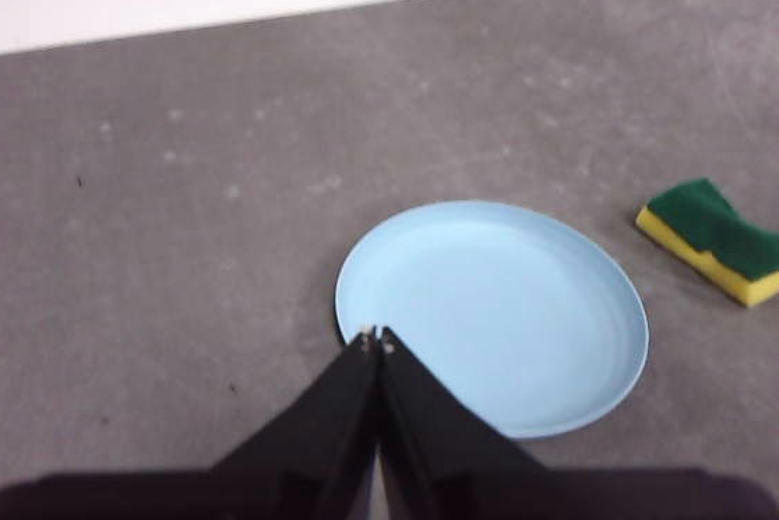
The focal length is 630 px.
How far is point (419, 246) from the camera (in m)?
0.483
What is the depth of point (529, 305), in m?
0.446
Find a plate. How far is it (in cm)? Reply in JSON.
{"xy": [493, 313], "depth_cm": 44.0}
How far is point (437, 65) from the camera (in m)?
0.726
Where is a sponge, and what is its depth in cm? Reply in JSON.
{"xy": [725, 241], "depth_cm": 45.9}
